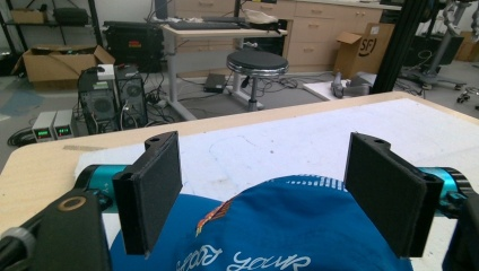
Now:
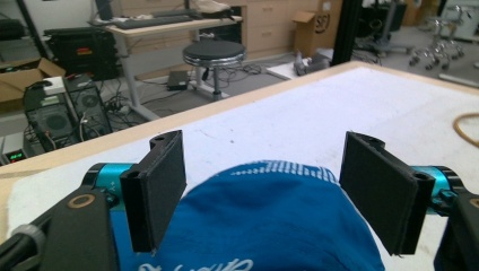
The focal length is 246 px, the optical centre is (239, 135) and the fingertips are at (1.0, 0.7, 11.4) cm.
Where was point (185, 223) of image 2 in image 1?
[243, 217]
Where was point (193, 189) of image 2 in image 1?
[248, 189]
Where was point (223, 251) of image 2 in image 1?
[278, 246]
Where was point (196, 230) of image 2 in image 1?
[252, 226]
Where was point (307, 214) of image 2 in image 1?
[356, 230]
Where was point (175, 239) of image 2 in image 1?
[234, 230]
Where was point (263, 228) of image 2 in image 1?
[319, 233]
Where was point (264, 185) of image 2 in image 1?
[316, 198]
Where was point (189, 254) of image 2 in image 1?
[246, 244]
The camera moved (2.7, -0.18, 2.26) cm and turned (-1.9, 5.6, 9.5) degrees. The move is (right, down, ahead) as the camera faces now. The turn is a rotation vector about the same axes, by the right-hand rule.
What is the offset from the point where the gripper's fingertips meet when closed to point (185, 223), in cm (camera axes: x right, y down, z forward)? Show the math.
Match in image 1: (243, 217)
Lens distortion: small
With the camera's turn undone = (243, 217) rotated by (1.9, -5.6, -9.5) degrees = (232, 208)
Parallax in x = 232 - 185 = 47 px
Pixels from centre = 232 - 239 = -7 px
Depth = (focal length * move right - pixels from centre * move ahead) / parallax = (246 * 2.7 - (-7) * 2.26) / 47 = (664.2 - (-15.82)) / 47 = 680.02 / 47 = 14.5 cm
Right of the camera = (x - centre x) * depth / focal length = (185 - 239) * 14.5 / 246 = -3.2 cm
Down from the camera = (y - centre y) * depth / focal length = (223 - 135) * 14.5 / 246 = 5.2 cm
Offset = (right, down, depth) - fingertips = (-3.2, 5.2, 14.5) - (1.0, 0.7, 11.4) = (-4.2, 4.5, 3.1) cm
Is that point where the fingertips would close? no
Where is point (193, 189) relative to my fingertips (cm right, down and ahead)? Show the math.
Match in image 1: (248, 189)
Lens distortion: small
With the camera's turn undone = (248, 189) rotated by (1.9, -5.6, -9.5) degrees = (232, 180)
Parallax in x = 232 - 193 = 39 px
Pixels from centre = 232 - 239 = -7 px
Depth = (focal length * move right - pixels from centre * move ahead) / parallax = (246 * 2.7 - (-7) * 2.26) / 39 = (664.2 - (-15.82)) / 39 = 680.02 / 39 = 17.4 cm
Right of the camera = (x - centre x) * depth / focal length = (193 - 239) * 17.4 / 246 = -3.3 cm
Down from the camera = (y - centre y) * depth / focal length = (189 - 135) * 17.4 / 246 = 3.8 cm
Offset = (right, down, depth) - fingertips = (-3.3, 3.8, 17.4) - (1.0, 0.7, 11.4) = (-4.3, 3.1, 6.0) cm
Is that point where the fingertips would close? no
